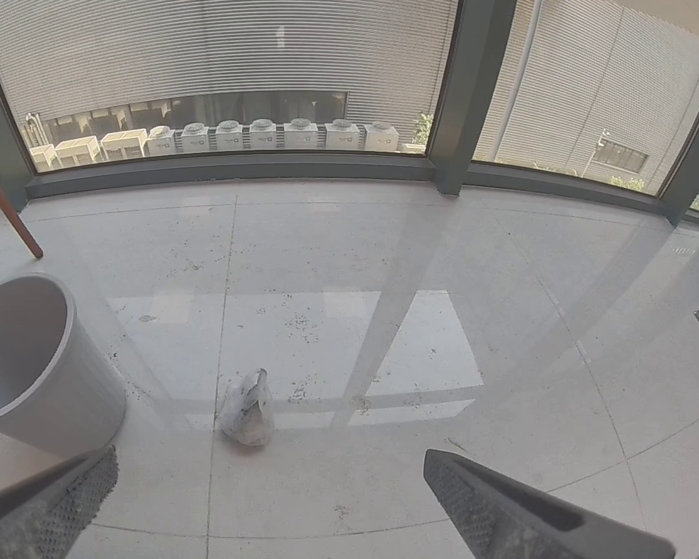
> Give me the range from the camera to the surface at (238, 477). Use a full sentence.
From the viewpoint of this photo, the surface at (238, 477) is 41.7 cm away.
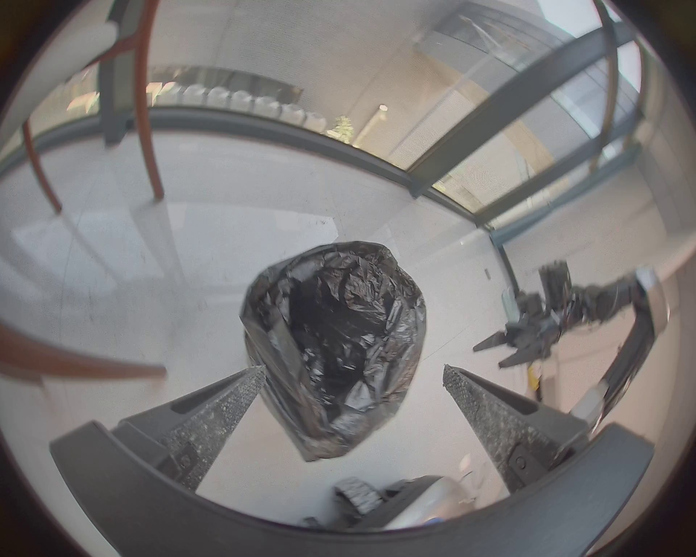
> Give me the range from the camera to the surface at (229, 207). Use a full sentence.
From the viewpoint of this photo, the surface at (229, 207) is 46.6 cm away.
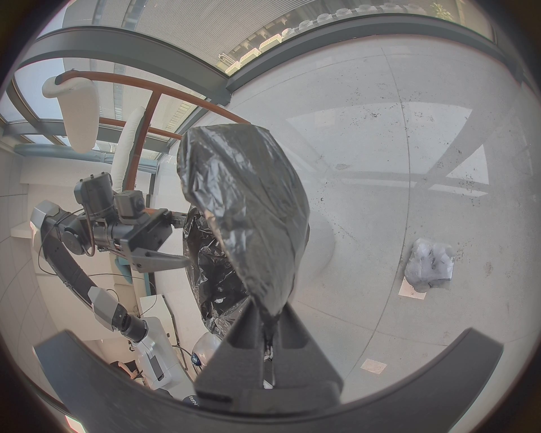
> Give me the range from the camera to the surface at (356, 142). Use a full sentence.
From the viewpoint of this photo, the surface at (356, 142) is 31.7 cm away.
